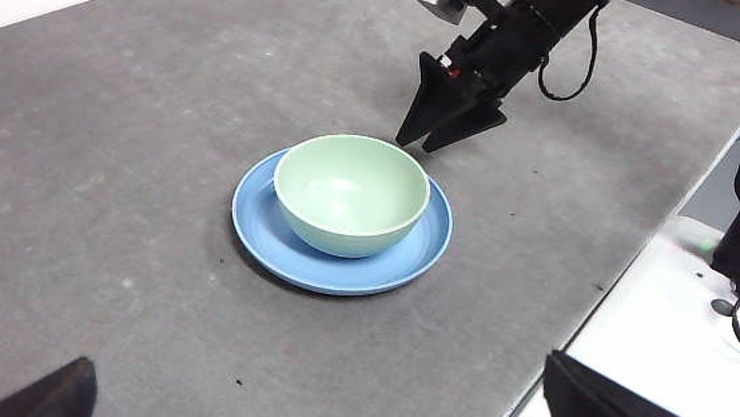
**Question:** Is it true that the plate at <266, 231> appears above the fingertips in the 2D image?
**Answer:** Yes.

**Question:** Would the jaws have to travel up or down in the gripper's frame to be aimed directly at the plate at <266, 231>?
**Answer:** Down.

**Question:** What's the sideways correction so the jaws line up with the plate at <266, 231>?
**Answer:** 5.2 centimetres left.

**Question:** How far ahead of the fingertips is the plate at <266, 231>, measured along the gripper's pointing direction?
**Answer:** 40.0 centimetres.

